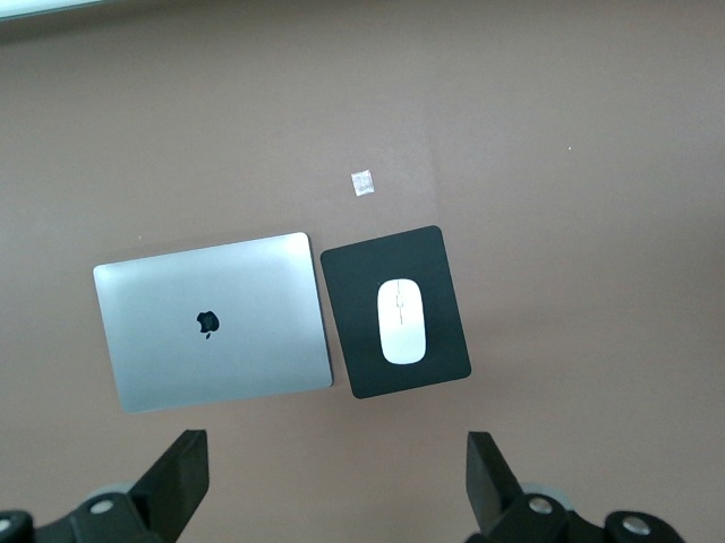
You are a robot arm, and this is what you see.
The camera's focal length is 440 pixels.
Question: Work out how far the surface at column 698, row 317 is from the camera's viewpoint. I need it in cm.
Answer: Depth: 55.8 cm.

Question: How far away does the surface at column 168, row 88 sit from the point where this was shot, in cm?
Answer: It's roughly 57.7 cm from the lens.

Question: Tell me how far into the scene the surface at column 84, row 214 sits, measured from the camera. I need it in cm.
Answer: That's 60.0 cm.

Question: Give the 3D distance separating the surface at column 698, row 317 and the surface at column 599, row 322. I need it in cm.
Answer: It's about 12.3 cm.

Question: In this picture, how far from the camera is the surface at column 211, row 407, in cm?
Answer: 61.2 cm from the camera.

